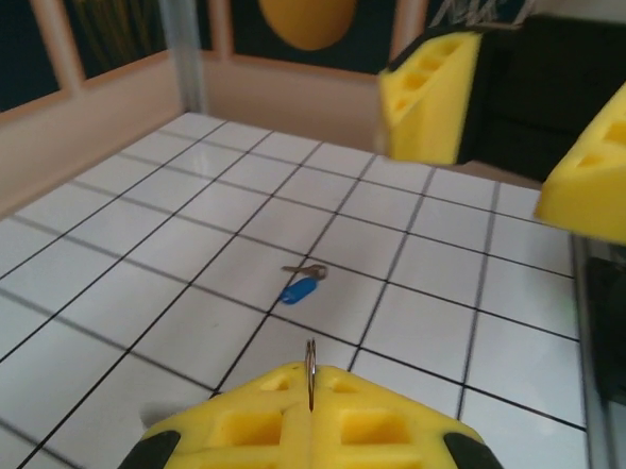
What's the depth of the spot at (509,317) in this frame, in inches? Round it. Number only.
18
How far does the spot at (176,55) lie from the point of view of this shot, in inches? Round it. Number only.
32
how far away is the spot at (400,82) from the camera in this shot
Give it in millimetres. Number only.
165
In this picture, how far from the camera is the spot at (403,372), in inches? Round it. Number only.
15
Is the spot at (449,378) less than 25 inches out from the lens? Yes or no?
Yes
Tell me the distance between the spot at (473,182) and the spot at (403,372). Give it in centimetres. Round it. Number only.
38
